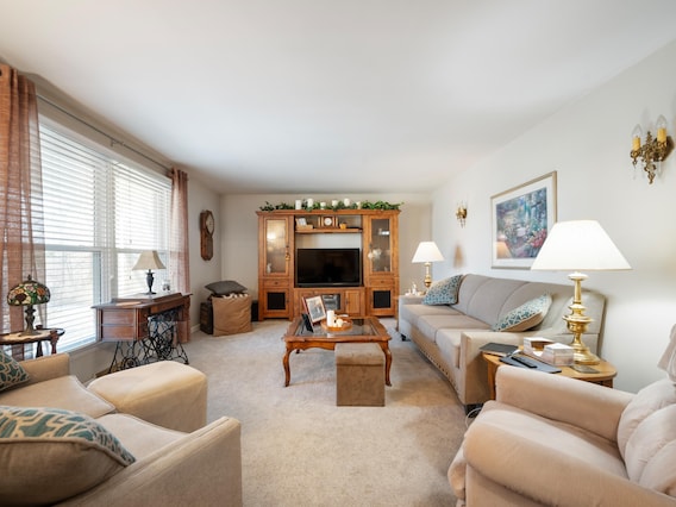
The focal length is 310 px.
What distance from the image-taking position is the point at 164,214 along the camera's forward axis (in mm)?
3990

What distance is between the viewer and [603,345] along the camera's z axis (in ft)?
7.31

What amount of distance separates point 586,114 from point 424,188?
326 centimetres

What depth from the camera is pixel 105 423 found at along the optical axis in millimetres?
1260

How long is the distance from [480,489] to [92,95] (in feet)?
10.9

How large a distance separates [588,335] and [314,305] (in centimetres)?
225

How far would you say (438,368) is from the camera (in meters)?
2.87

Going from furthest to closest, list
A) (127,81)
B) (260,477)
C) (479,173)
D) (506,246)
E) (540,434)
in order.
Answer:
1. (479,173)
2. (506,246)
3. (127,81)
4. (260,477)
5. (540,434)

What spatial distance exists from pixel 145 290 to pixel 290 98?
2788mm

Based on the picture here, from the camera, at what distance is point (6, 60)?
1.92m

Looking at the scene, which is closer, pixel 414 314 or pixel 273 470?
pixel 273 470

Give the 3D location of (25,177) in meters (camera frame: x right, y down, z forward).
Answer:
(-2.06, -0.50, 2.00)

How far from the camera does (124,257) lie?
3.27 metres

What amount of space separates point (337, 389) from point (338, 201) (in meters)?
3.79

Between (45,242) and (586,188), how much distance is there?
4168 millimetres

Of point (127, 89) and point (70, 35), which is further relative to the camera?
point (127, 89)

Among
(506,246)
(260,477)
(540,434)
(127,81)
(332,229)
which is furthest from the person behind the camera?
(332,229)

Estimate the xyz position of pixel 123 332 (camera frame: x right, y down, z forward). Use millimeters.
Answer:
(-1871, 687, 2647)

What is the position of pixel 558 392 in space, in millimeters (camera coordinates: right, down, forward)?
(941, 592, 1332)

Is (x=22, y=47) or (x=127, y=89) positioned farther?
(x=127, y=89)

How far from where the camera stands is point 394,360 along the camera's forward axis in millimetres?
3353

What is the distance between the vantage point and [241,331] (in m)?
4.57

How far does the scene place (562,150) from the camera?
266 cm
